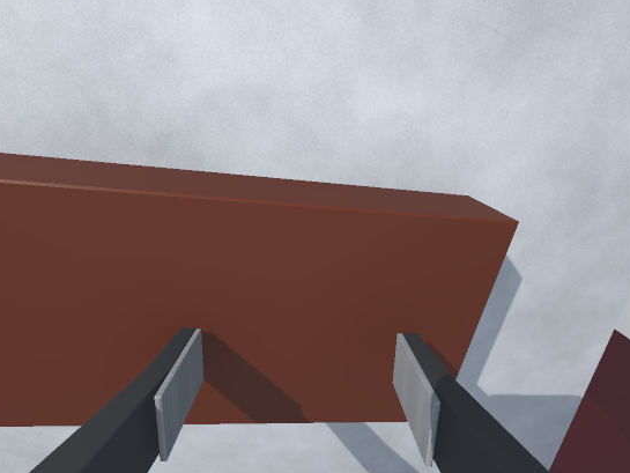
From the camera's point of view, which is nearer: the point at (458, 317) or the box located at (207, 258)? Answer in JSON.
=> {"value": "box located at (207, 258)"}
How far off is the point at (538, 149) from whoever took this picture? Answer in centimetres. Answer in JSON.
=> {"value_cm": 14.5}
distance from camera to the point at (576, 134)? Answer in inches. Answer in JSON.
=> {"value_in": 5.7}
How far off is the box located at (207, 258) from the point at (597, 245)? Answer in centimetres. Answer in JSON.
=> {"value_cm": 19.7}
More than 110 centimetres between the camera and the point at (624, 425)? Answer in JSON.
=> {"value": true}
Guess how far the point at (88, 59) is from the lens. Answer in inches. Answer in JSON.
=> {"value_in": 4.2}
